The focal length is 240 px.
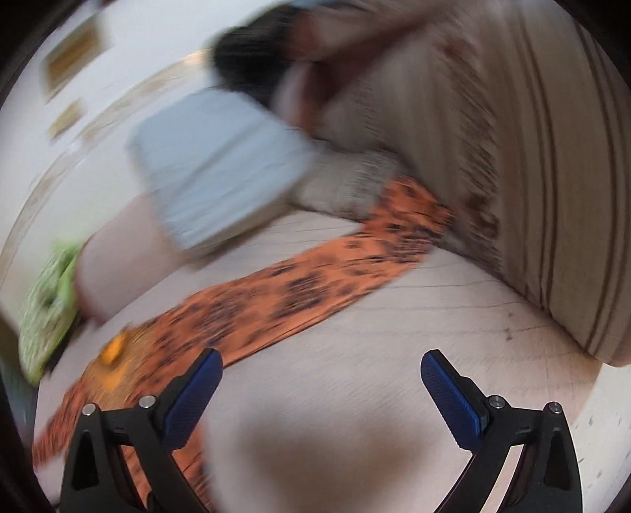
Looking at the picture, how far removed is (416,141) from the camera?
0.962ft

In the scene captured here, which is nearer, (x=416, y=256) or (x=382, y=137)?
(x=416, y=256)

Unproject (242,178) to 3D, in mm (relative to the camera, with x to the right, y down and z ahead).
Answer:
(-150, -191, 428)

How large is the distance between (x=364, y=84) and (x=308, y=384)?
19.58 inches

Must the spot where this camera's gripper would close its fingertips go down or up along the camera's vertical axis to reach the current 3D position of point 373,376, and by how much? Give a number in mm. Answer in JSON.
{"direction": "down", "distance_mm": 53}

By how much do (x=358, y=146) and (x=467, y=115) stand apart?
28.6cm

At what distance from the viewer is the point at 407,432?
154 millimetres

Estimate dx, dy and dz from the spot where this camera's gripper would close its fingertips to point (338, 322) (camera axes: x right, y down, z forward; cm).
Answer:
(1.9, 1.3, 12.9)

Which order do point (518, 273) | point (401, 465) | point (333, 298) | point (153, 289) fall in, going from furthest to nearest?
1. point (153, 289)
2. point (333, 298)
3. point (518, 273)
4. point (401, 465)

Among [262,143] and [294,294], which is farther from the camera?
[262,143]

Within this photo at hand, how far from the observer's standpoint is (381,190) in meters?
0.36

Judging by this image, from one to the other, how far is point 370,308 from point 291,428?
0.15 meters

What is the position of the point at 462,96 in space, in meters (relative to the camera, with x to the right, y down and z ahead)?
(0.149, -0.189, 0.167)

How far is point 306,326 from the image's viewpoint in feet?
0.87

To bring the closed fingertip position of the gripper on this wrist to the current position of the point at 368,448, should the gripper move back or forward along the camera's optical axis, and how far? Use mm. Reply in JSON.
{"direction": "forward", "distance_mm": 25}

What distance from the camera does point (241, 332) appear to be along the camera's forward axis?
28.4 cm

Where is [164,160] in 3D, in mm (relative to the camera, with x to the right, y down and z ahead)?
(-345, -258, 410)

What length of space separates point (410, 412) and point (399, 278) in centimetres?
15.5

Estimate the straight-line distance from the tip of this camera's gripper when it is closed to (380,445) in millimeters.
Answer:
110

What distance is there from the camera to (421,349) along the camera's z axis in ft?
0.67

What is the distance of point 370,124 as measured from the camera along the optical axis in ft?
1.26

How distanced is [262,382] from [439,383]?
0.19 m

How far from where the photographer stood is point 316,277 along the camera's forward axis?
31.4cm

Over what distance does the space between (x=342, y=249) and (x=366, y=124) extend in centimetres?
26.9

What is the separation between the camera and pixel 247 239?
465 millimetres

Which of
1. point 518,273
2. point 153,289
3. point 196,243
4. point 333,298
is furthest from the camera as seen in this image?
point 153,289

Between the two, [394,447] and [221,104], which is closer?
[394,447]
